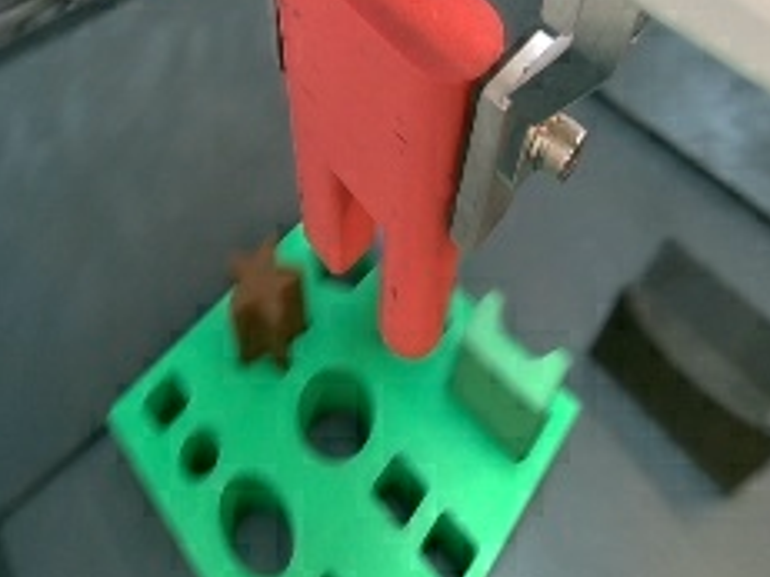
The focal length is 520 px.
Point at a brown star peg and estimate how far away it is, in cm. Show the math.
Location: (268, 305)
Endpoints: (231, 305), (305, 305)
Size in the image = 305 - 231 = 74 px
Real size: about 5.2 cm
Distance from the camera = focal length * real size / size in the image = 520 * 5.2 / 74 = 36.5 cm
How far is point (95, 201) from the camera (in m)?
0.383
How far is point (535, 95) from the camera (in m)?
0.101
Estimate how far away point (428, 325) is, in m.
0.177
